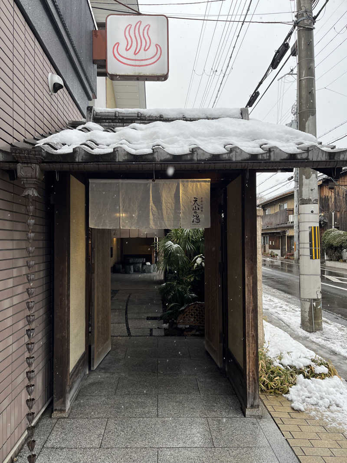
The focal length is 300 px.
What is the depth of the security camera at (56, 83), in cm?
470.7
